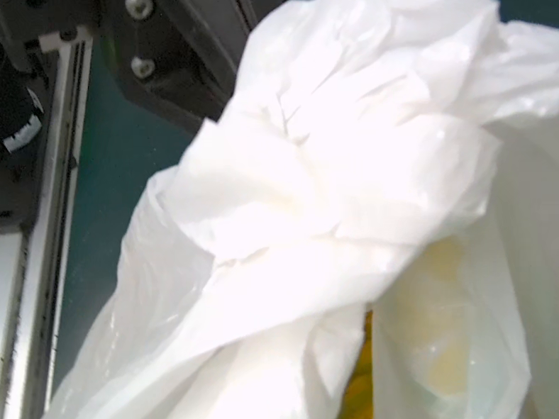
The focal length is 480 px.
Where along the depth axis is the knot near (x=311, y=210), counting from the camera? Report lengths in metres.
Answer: 0.079 metres
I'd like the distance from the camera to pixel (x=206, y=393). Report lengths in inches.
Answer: 3.0 inches
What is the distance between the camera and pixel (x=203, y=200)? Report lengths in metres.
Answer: 0.092 metres
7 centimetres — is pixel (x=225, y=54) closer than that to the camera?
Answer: No
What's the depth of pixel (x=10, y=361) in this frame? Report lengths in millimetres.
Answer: 312 millimetres
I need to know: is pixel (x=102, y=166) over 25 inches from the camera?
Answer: No
